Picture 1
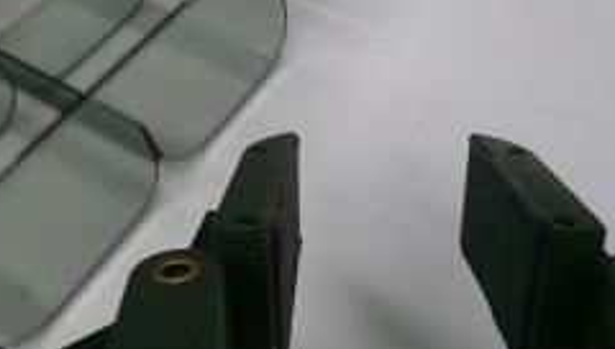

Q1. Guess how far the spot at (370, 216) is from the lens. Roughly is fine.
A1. about 146 mm

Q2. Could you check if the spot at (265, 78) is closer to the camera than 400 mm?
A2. yes

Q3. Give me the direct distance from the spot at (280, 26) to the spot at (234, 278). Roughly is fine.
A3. about 112 mm

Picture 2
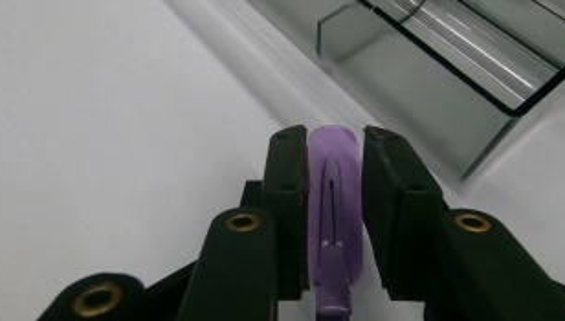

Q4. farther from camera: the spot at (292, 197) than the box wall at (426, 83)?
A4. no

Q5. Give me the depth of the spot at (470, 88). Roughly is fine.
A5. about 83 mm

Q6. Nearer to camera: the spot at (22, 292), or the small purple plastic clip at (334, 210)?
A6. the small purple plastic clip at (334, 210)

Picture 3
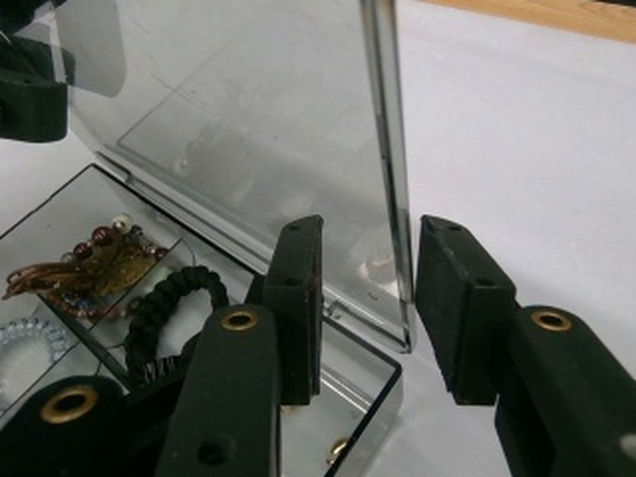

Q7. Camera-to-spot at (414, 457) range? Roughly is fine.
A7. about 156 mm

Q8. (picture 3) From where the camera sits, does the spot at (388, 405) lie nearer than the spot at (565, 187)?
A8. yes

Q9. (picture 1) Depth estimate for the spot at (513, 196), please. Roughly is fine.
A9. about 79 mm

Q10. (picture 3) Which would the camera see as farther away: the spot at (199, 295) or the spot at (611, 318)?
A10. the spot at (199, 295)

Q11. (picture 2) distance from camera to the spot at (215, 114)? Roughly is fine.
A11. about 137 mm

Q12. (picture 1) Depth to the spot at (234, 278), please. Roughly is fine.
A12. about 74 mm

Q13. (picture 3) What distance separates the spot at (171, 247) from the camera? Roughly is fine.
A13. about 201 mm

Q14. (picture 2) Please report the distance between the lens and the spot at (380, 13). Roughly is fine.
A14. about 94 mm

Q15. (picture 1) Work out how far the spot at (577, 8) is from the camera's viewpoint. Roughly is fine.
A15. about 178 mm

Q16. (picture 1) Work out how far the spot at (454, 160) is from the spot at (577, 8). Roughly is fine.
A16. about 75 mm

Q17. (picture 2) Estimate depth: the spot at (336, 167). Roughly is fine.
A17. about 98 mm

